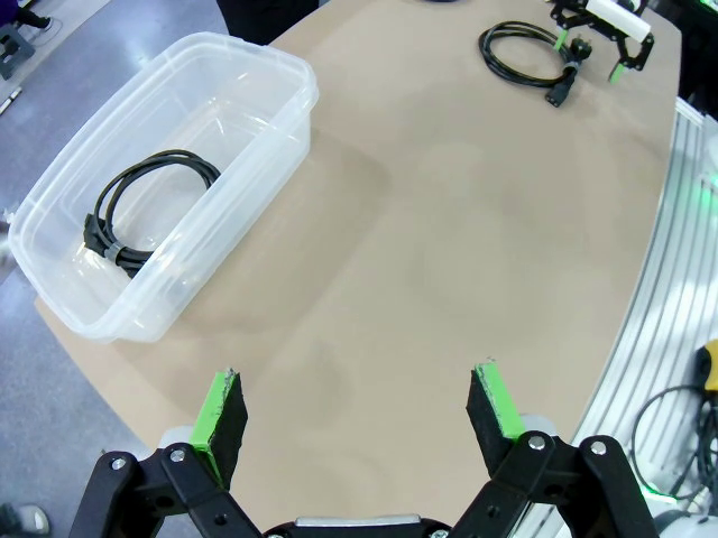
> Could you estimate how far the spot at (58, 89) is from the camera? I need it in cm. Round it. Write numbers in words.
one hundred eighty-seven centimetres
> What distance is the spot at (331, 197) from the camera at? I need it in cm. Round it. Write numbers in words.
forty-four centimetres
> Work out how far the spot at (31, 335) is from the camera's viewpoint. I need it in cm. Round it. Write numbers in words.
one hundred thirty-five centimetres
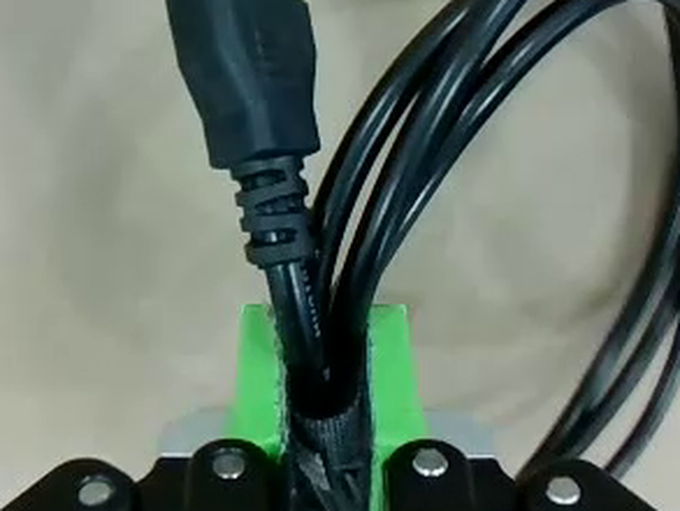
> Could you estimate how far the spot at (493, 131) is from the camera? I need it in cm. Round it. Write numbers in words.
twenty-two centimetres
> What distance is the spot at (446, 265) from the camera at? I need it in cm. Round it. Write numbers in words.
twenty-three centimetres
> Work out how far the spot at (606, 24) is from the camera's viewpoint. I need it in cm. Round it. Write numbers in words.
twenty-one centimetres
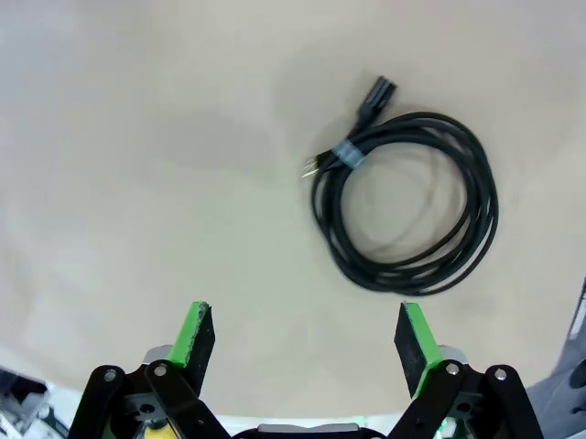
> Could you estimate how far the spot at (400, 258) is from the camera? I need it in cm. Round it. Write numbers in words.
twenty-six centimetres
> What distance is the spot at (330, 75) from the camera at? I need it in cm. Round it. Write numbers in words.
twenty-one centimetres
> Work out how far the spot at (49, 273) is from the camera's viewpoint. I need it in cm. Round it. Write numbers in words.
thirty-two centimetres
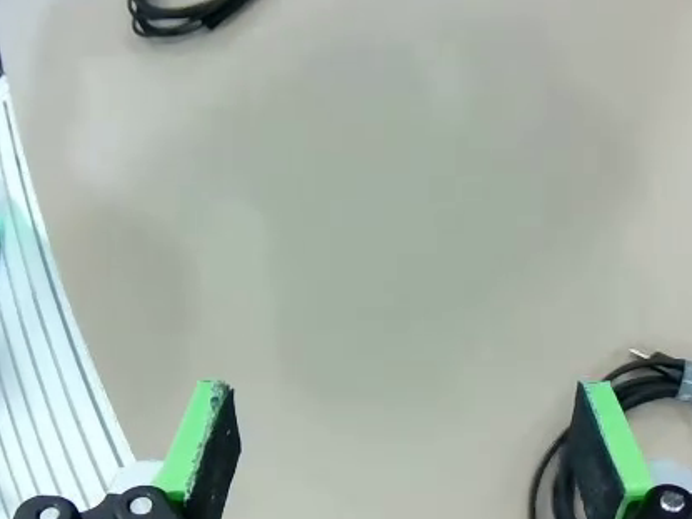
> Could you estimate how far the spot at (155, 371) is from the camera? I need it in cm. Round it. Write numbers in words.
thirty-nine centimetres
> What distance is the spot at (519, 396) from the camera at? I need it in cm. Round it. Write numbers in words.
thirty-two centimetres
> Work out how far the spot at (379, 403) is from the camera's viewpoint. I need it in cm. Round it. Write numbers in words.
thirty-four centimetres
